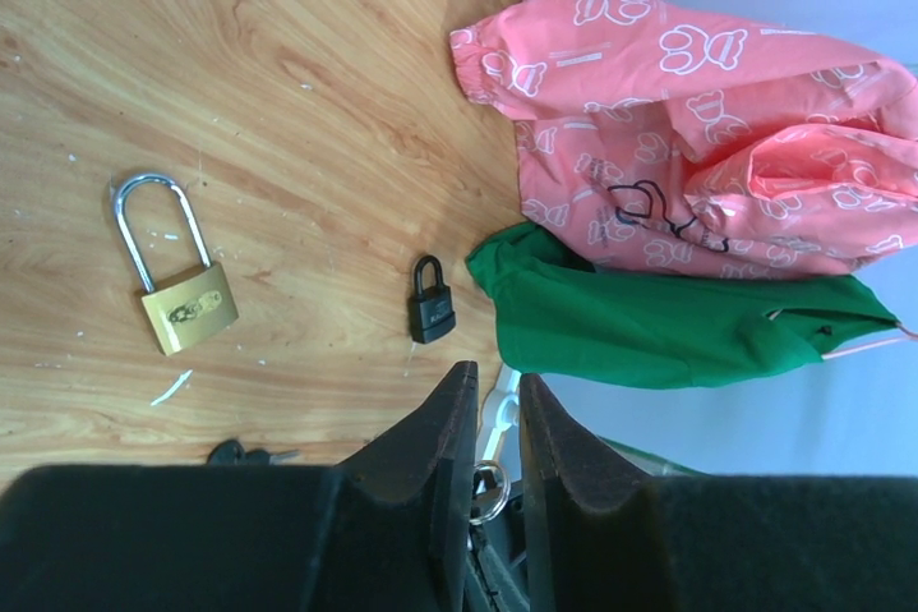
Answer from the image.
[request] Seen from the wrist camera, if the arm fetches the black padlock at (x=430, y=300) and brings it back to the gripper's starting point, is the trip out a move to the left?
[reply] yes
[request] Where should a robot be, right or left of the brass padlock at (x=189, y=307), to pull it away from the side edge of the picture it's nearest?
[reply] right
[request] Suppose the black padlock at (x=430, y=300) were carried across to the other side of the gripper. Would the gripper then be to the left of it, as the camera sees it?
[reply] yes
